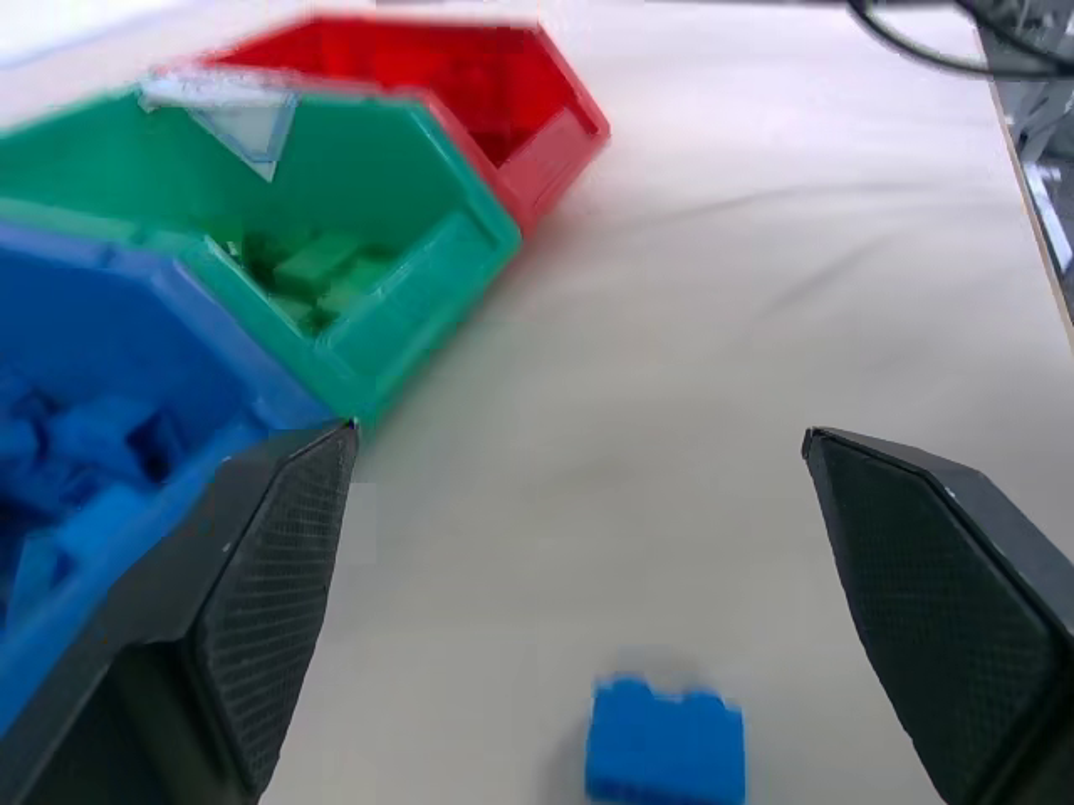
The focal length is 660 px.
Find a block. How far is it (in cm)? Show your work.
Location: (658, 747)
Opposite edges: (588, 741), (744, 741)
Apparent size = 744 - 588 = 156 px
Real size ≈ 3.2 cm
Depth = focal length · real size / apparent size = 660 · 3.2 / 156 = 13.5 cm
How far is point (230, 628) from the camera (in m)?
0.060
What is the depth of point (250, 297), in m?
0.180
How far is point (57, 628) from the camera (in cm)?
12.7
